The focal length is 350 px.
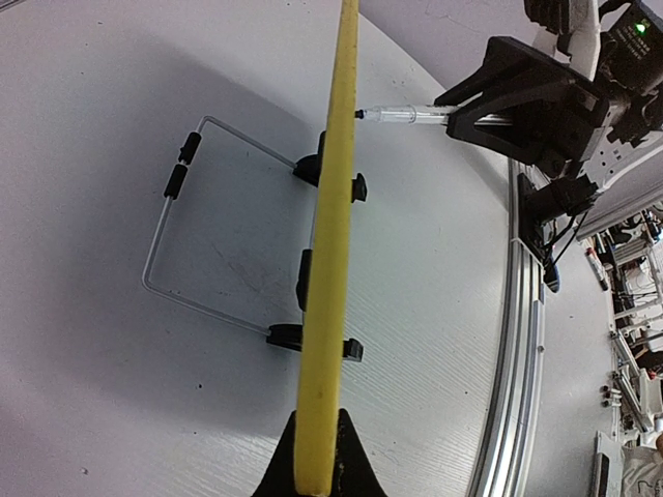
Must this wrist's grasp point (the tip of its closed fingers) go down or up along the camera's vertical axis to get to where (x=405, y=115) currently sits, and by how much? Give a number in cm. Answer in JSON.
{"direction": "up", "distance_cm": 11.4}

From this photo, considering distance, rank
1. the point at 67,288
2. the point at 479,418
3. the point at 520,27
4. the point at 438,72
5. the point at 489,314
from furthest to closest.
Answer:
the point at 438,72
the point at 520,27
the point at 489,314
the point at 479,418
the point at 67,288

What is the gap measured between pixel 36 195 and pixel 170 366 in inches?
6.10

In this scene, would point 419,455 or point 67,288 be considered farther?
point 419,455

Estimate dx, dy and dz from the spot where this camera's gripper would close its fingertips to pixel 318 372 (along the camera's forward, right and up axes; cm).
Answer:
(-4.3, -0.1, 3.2)

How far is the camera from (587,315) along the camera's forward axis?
61.4cm

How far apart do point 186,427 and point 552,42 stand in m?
0.352

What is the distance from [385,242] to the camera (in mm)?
356

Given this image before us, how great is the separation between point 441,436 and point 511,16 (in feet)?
2.286

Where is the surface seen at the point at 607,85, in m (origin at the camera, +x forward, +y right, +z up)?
(0.183, 0.211, 0.116)

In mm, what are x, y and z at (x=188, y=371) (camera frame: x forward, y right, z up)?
(211, -89, -85)

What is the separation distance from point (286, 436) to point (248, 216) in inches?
8.86

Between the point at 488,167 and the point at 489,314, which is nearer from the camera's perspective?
the point at 489,314

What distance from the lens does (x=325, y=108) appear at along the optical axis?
15.59 inches

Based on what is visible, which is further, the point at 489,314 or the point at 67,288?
the point at 489,314

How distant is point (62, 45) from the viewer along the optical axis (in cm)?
24.1

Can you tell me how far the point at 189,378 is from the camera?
0.209m

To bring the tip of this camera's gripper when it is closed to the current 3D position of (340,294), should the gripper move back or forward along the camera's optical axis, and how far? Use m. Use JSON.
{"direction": "back", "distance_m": 0.039}

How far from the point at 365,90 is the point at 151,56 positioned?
288 millimetres

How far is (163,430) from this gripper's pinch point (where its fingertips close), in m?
0.152

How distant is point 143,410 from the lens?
184 millimetres

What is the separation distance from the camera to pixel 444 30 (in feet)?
1.907

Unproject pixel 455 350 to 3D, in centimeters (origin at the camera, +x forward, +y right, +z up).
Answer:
(35.1, 14.3, -11.7)

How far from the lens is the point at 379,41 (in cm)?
57.2

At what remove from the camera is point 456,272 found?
1.324ft

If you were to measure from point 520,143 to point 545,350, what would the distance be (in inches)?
15.86

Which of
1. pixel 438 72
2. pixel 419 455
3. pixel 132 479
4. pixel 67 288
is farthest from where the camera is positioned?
pixel 438 72
